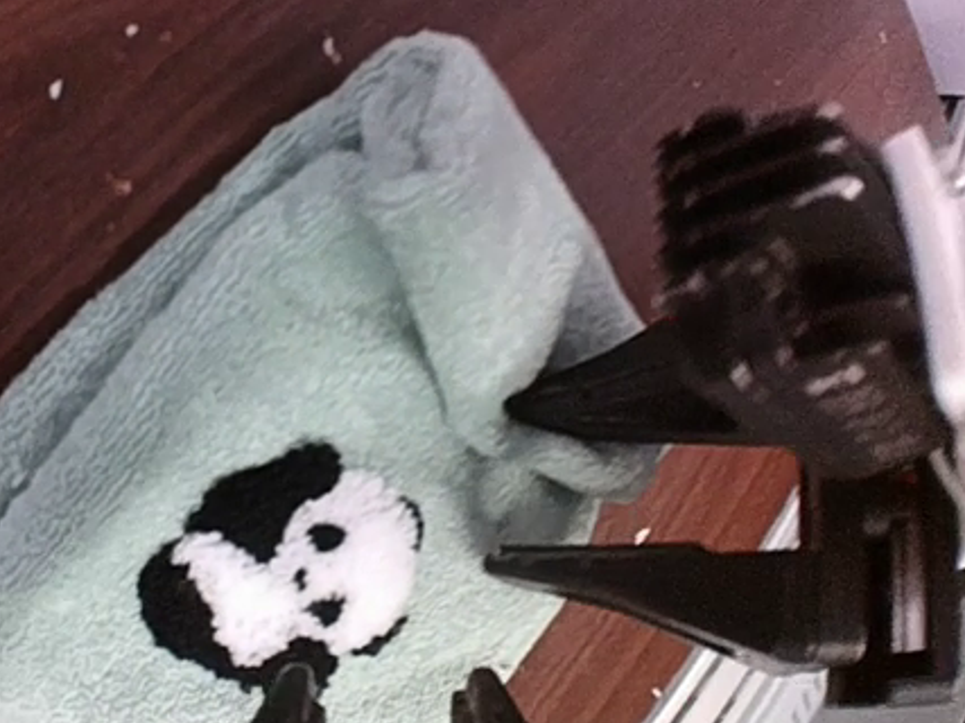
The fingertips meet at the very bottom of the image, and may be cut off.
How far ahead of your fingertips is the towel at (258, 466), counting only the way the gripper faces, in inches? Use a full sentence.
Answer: Projected onto the approach axis, the distance from the fingertips to the towel at (258, 466) comes to 2.6 inches.
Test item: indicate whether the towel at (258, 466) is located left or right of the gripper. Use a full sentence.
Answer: To line up with the towel at (258, 466), the gripper must shift left.
